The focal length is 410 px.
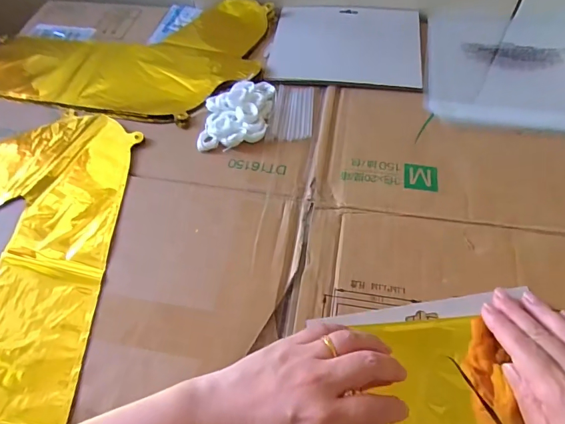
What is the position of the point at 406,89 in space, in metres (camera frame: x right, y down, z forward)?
(0.152, -0.151, 0.499)

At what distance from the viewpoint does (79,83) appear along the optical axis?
538 mm

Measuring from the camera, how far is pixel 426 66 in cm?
51.8

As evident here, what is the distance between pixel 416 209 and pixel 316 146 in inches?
5.08

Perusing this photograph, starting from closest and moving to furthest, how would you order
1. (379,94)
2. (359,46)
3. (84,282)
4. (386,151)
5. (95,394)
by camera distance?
(95,394) → (84,282) → (386,151) → (379,94) → (359,46)

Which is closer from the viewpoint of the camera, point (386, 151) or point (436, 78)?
point (386, 151)

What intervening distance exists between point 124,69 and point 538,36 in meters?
0.564

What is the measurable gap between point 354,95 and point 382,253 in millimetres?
217

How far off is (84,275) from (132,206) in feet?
0.275

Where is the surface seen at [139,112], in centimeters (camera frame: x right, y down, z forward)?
(-17.6, -12.3, 49.9)

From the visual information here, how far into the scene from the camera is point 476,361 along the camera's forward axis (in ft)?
1.047

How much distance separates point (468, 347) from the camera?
0.325 meters

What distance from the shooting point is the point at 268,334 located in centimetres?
34.8

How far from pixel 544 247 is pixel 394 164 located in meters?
0.158

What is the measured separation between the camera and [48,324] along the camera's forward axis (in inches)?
14.17

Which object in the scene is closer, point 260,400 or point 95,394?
point 260,400

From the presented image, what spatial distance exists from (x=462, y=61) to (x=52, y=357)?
55.9cm

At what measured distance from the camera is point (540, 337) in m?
0.302

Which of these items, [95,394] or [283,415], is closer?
[283,415]

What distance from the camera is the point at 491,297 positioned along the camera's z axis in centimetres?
34.4

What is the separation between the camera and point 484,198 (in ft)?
1.326

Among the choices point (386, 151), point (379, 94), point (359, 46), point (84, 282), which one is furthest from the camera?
point (359, 46)

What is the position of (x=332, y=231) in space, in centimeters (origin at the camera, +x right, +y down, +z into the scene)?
(4.9, 1.9, 39.4)
